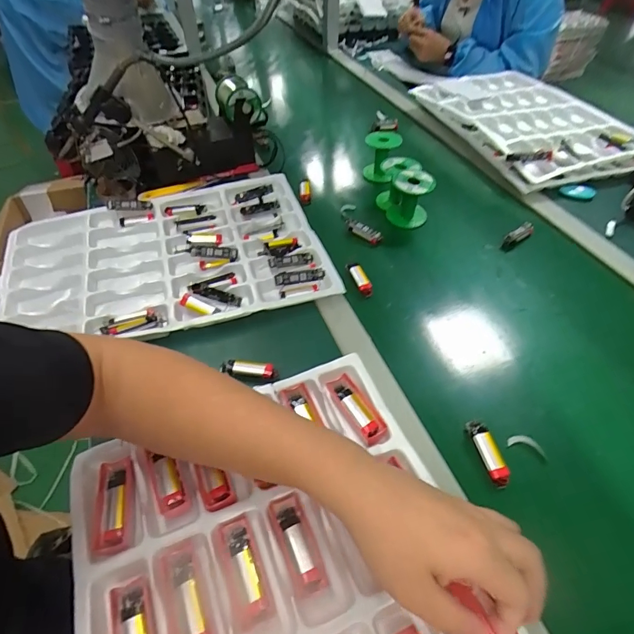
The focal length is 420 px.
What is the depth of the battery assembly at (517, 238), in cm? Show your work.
Opposite edges: (500, 248), (533, 225)
Physical size ≈ 6.5 cm
Size in the image = sqrt((533 - 500)^2 + (248 - 225)^2) = 40 px
Depth = focal length * physical size / size in the image = 420 * 6.5 / 40 = 68.2 cm
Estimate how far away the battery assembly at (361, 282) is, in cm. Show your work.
Opposite edges: (353, 264), (370, 296)
Physical size ≈ 5.3 cm
Size in the image = sqrt((370 - 353)^2 + (296 - 264)^2) = 36 px
Depth = focal length * physical size / size in the image = 420 * 5.3 / 36 = 61.8 cm
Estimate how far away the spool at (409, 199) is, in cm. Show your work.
Opposite edges: (417, 169), (403, 228)
Physical size ≈ 10.3 cm
Size in the image = sqrt((417 - 403)^2 + (228 - 169)^2) = 61 px
Depth = focal length * physical size / size in the image = 420 * 10.3 / 61 = 70.9 cm
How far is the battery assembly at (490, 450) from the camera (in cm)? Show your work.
Opposite edges: (473, 421), (505, 486)
Physical size ≈ 7.4 cm
Size in the image = sqrt((505 - 473)^2 + (486 - 421)^2) = 72 px
Depth = focal length * physical size / size in the image = 420 * 7.4 / 72 = 43.2 cm
